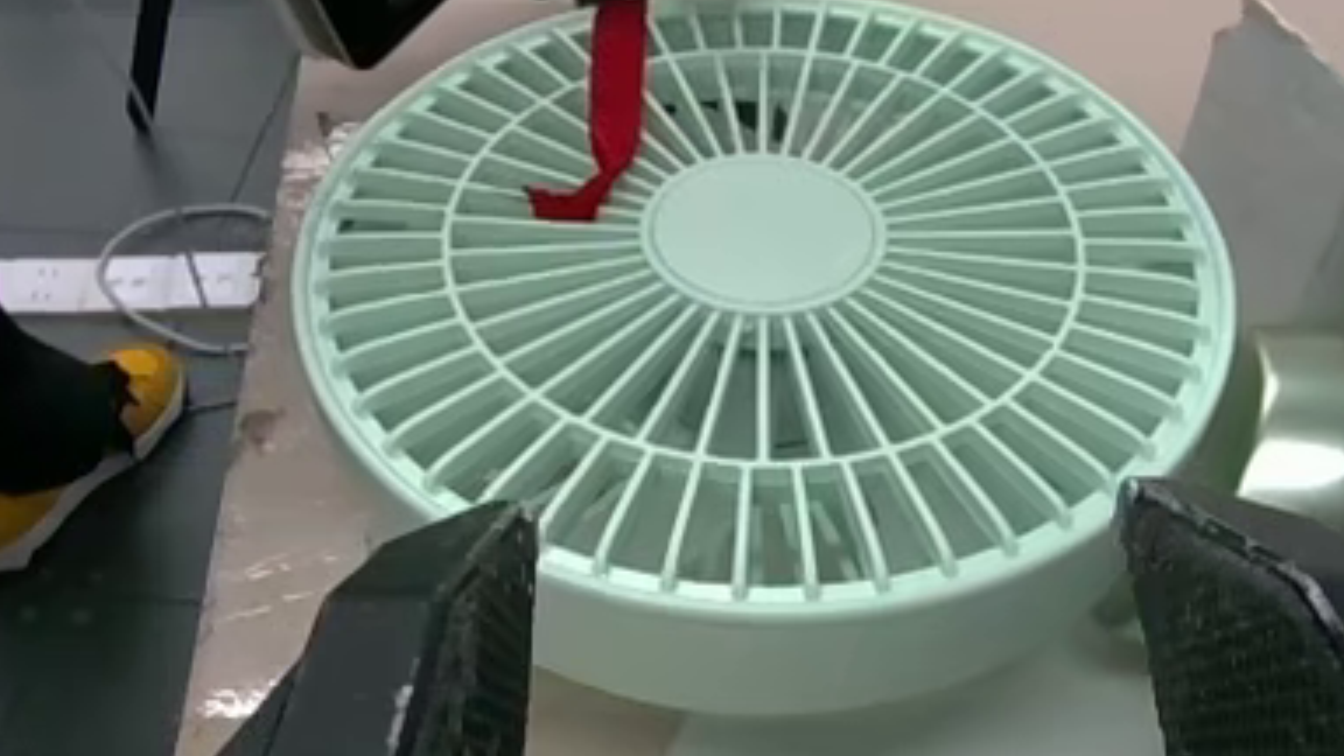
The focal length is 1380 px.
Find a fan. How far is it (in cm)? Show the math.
Location: (771, 302)
Edges: (302, 351), (1230, 351)
Size in pixels = 1230 − 302 = 928 px
True size ≈ 13.3 cm
Distance from the camera = focal length × true size / size in pixels = 1380 × 13.3 / 928 = 19.8 cm
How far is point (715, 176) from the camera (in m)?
0.231
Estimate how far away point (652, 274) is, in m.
0.212
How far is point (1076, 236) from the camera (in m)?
0.217
